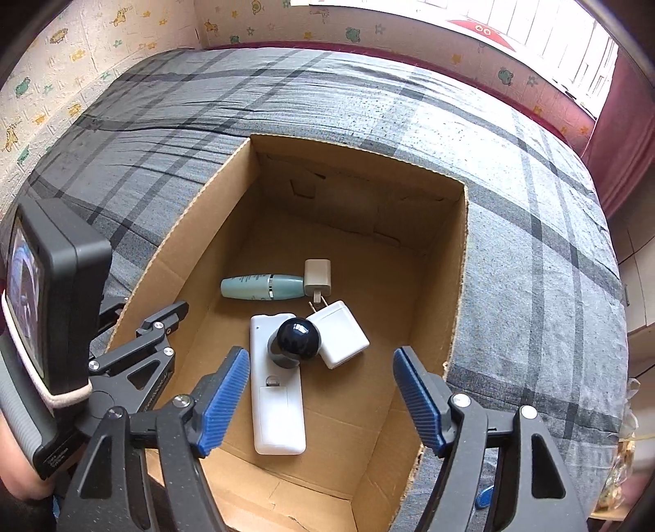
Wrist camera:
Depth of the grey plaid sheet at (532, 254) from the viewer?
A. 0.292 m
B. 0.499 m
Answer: A.
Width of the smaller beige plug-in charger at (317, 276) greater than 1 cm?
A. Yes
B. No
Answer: A.
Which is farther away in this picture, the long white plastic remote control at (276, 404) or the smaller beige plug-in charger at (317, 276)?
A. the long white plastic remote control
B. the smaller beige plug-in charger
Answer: B.
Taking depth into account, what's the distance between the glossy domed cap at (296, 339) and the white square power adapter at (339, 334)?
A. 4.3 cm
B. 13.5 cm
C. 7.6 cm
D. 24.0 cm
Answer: A.
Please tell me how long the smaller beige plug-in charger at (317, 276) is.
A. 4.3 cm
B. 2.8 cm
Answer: A.
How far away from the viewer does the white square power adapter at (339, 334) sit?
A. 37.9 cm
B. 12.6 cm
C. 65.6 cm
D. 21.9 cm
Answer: D.
